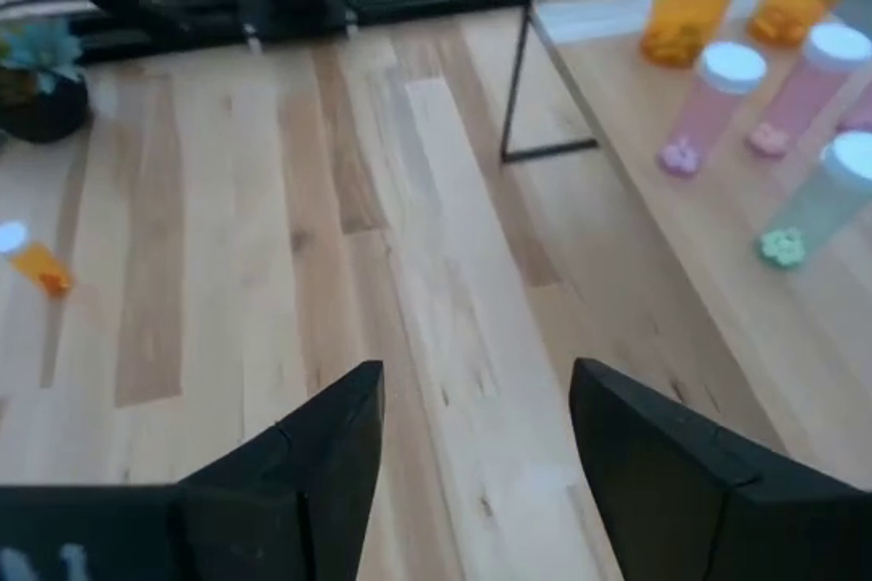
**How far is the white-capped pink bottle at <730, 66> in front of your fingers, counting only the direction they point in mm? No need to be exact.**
151

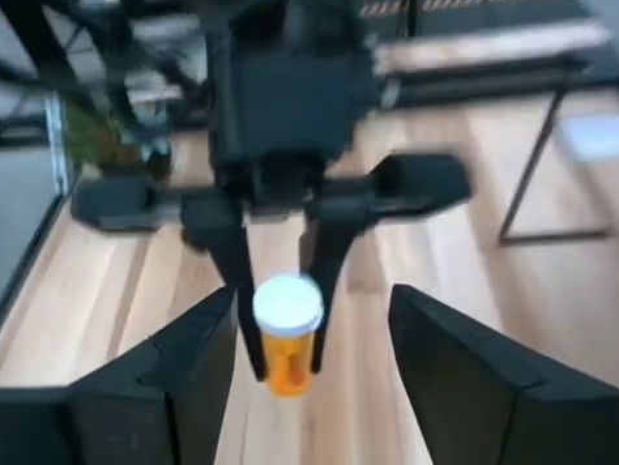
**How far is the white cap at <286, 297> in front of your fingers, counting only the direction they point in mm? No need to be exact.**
51

